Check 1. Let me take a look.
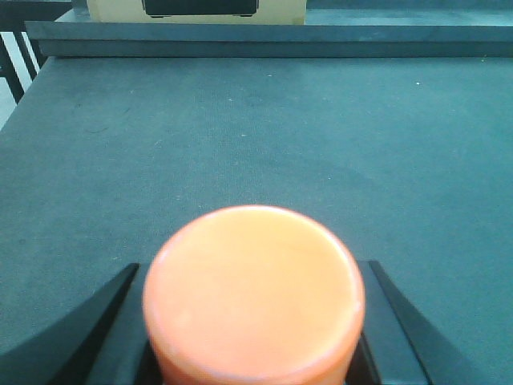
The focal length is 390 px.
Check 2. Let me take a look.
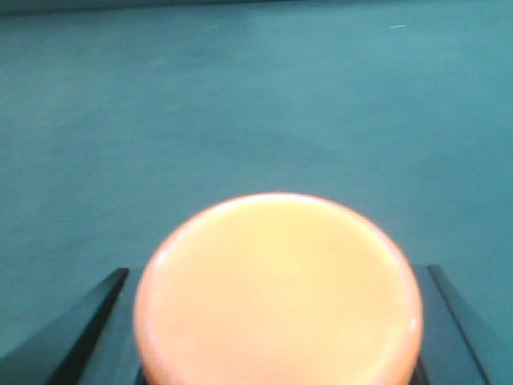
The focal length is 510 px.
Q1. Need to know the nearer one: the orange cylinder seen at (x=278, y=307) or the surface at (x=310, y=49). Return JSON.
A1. {"result": "orange cylinder seen at (x=278, y=307)"}

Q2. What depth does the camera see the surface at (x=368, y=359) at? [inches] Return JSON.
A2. {"result_in": 3.1}

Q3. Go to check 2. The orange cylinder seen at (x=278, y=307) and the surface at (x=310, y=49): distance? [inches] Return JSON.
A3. {"result_in": 29.2}

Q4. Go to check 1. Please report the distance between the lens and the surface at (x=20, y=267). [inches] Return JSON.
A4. {"result_in": 18.9}

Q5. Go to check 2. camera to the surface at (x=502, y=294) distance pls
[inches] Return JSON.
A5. {"result_in": 19.0}

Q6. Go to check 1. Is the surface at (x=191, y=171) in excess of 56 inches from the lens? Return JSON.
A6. {"result": false}

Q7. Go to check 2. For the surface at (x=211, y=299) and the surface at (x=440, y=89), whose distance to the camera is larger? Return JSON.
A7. {"result": "surface at (x=440, y=89)"}

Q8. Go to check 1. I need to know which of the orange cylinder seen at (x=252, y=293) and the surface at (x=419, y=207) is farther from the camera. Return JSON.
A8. {"result": "surface at (x=419, y=207)"}

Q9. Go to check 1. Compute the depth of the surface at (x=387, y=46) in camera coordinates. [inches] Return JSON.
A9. {"result_in": 34.5}

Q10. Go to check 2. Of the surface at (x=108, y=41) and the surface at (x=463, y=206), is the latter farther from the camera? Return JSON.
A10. {"result": false}

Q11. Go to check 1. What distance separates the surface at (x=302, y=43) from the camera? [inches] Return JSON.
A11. {"result_in": 33.7}

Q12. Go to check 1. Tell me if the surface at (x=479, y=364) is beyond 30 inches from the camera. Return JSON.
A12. {"result": false}

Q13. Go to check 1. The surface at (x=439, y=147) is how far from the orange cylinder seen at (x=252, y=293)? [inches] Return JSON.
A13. {"result_in": 26.5}

